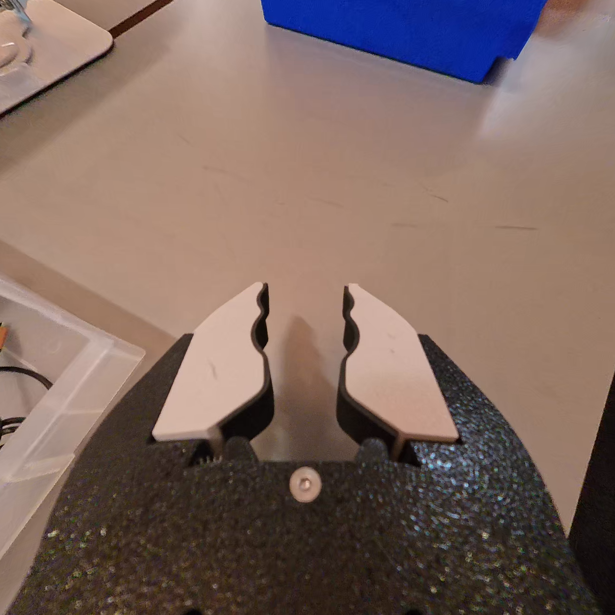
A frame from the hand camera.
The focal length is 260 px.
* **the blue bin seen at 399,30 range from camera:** 26.0 cm
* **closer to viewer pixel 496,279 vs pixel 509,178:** pixel 496,279
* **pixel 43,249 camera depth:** 21.2 cm
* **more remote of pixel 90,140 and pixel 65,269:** pixel 90,140
